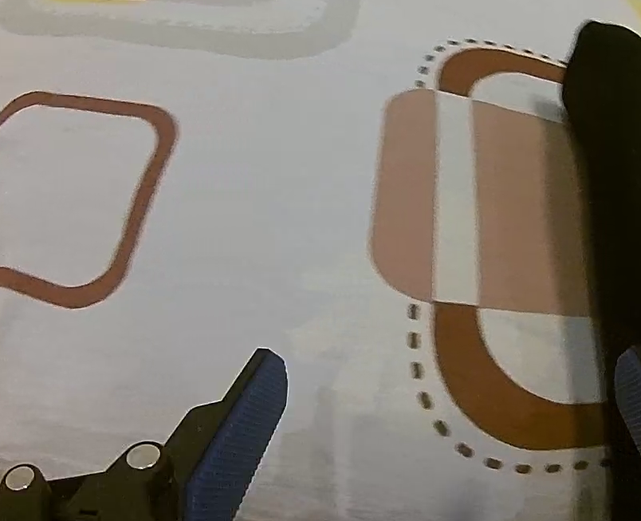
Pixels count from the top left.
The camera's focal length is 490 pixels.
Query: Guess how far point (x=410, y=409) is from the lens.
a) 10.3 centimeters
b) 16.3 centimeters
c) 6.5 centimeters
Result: b
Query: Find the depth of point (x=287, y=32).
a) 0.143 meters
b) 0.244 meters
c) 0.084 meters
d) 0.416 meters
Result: b
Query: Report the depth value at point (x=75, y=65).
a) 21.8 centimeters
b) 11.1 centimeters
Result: a
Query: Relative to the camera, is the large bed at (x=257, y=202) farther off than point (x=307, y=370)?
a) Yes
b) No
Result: a
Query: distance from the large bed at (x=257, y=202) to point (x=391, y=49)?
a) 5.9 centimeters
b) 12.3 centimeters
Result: b
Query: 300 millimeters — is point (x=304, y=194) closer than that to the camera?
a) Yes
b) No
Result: a
